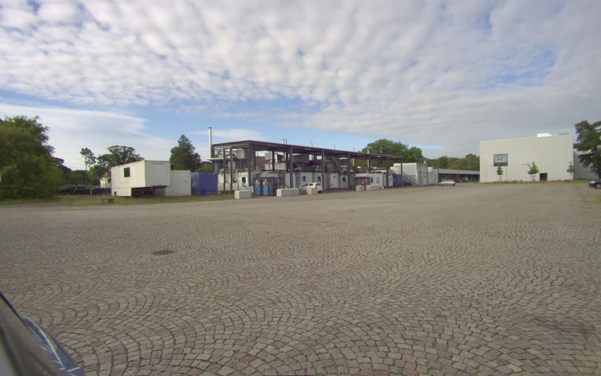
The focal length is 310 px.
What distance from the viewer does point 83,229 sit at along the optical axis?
503 inches

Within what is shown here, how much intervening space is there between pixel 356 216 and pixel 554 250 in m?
7.26

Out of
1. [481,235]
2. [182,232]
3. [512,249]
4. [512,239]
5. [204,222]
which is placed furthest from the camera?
[204,222]

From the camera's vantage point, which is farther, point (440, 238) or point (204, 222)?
point (204, 222)

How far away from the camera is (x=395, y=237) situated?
8.64 metres

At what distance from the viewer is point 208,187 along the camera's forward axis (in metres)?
37.6

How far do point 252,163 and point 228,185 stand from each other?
4.54 metres

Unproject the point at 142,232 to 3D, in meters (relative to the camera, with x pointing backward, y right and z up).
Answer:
(-11.59, -5.69, -1.63)

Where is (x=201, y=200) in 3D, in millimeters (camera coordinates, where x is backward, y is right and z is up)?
(-31344, -9504, -1290)

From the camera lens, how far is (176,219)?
48.8 feet

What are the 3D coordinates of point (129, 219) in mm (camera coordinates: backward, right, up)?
(-15471, -8245, -1555)

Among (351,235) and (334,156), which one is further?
(334,156)

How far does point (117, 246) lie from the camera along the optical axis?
902 centimetres

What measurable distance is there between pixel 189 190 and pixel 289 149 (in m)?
15.9

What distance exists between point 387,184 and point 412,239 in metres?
62.9

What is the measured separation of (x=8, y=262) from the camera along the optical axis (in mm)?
7079

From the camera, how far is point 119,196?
34281mm

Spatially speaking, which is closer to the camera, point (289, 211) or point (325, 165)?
point (289, 211)

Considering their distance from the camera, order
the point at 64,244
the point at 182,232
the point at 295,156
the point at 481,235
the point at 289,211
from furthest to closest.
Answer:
the point at 295,156, the point at 289,211, the point at 182,232, the point at 64,244, the point at 481,235

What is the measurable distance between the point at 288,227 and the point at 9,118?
4445cm

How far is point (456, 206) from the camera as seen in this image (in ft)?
54.1

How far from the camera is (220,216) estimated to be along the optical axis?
15.5 metres

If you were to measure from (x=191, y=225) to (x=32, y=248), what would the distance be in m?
5.18
